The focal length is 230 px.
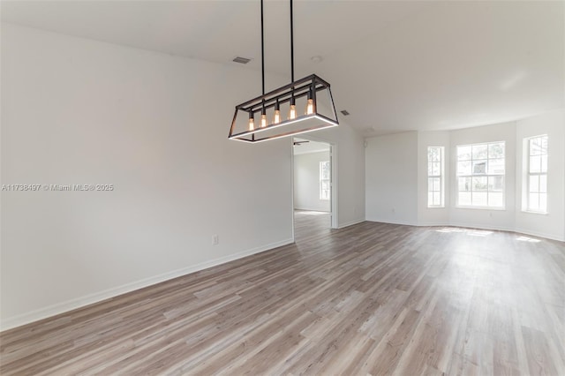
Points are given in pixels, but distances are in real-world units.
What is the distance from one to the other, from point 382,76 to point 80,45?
4.58 meters

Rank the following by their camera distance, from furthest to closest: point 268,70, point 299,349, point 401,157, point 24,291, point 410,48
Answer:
1. point 401,157
2. point 268,70
3. point 410,48
4. point 24,291
5. point 299,349

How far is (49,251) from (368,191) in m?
7.49

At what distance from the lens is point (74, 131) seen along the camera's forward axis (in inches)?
102

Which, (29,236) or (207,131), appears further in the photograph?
(207,131)

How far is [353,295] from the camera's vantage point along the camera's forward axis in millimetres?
2730

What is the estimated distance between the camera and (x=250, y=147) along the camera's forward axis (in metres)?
4.17

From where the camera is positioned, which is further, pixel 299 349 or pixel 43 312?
pixel 43 312

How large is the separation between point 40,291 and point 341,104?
606 centimetres

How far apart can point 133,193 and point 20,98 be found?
1.38 m

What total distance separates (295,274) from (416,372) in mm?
1887

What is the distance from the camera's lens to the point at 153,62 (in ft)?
10.2

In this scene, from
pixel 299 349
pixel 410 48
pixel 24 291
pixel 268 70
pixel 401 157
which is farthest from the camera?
pixel 401 157

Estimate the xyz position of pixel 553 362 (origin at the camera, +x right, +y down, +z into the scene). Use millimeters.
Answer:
(2027, 1306, 1703)

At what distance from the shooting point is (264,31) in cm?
298

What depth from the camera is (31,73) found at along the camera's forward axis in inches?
93.0

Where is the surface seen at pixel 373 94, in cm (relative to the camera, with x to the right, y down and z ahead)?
(199, -205, 495)

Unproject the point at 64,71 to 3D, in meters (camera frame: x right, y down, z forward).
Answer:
(-2.42, -1.29, 2.53)

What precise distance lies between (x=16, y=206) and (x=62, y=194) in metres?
0.35

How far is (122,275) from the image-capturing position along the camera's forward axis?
288 cm

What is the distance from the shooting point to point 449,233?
18.7 feet

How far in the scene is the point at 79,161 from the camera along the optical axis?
2.62 meters
